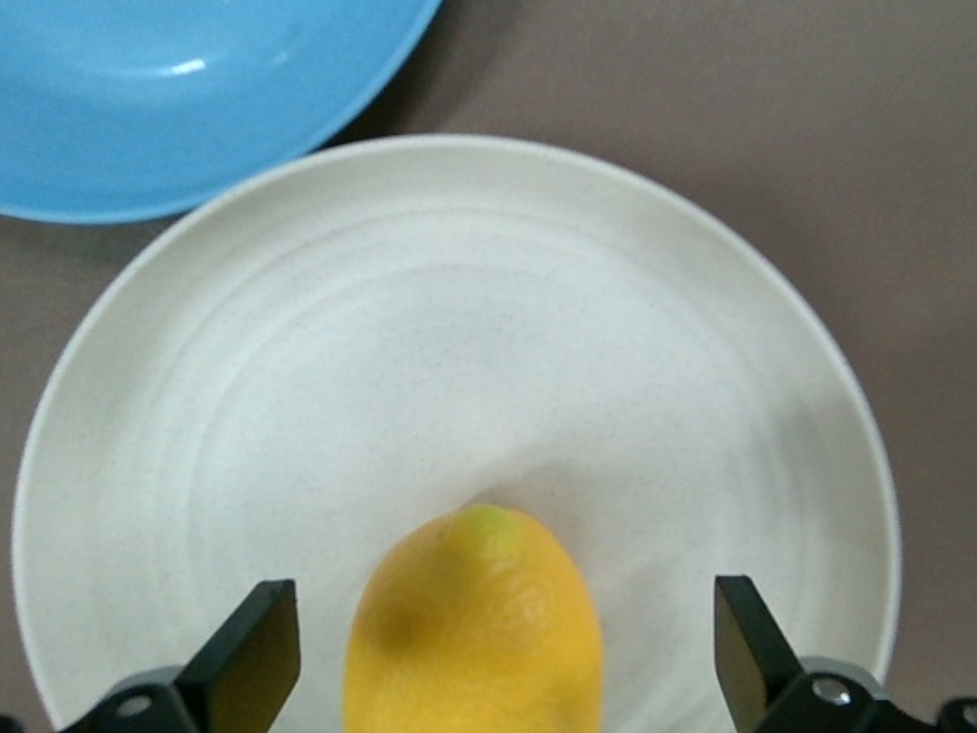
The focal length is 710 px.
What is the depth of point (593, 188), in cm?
16.8
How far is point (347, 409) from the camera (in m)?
0.19
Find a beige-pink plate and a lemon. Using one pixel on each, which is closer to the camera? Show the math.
Beige-pink plate: pixel (514, 310), depth ≈ 18.3 cm
Lemon: pixel (476, 651), depth ≈ 15.3 cm
Comparison: 15.3 < 18.3
Answer: lemon
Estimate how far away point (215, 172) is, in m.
0.17
